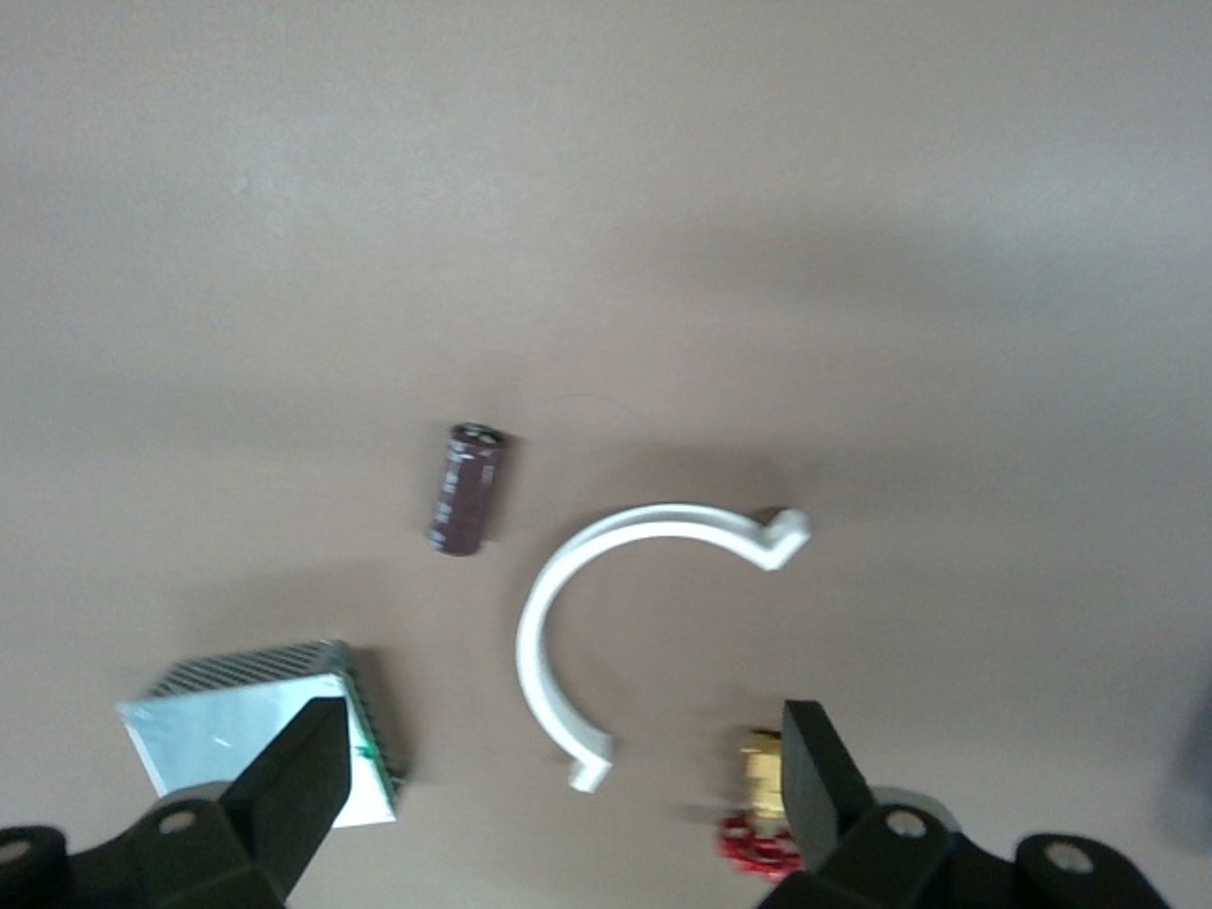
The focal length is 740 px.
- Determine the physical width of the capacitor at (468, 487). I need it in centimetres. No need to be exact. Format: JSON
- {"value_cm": 3}
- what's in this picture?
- A robot gripper's view of a plain surface with a dark capacitor, a white C-shaped clip, a boxy metal-cased part and a brass fitting with a red handle.
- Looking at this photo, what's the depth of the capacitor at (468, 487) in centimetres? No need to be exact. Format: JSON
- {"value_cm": 36}
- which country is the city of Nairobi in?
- Kenya
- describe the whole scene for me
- A few hardware parts sit on a plain greyish-beige surface, with two black gripper fingers reaching in from the bottom edge. A curved white piece is near the middle, with a small dark cylinder up and to its left. A silvery box is partly behind the left finger, and a brass and red part is partly behind the right one.
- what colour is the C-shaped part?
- White
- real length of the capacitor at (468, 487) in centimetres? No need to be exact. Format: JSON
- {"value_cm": 7}
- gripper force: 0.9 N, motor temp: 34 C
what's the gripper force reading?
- 0.9 N
